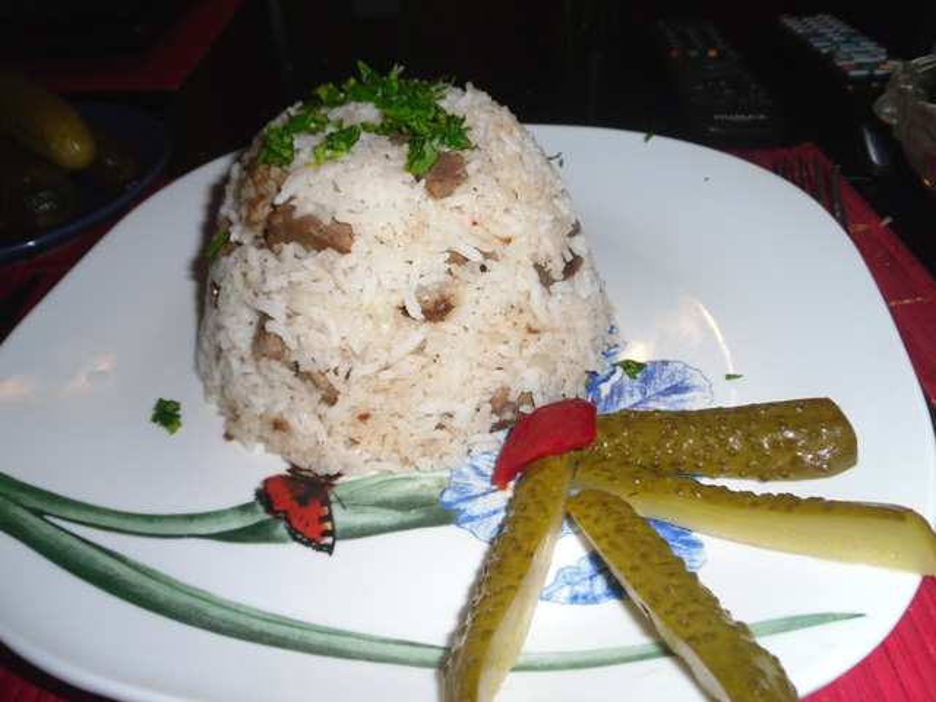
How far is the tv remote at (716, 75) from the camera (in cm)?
44.7
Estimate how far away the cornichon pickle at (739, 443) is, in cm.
20.9
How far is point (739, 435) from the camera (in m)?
0.201
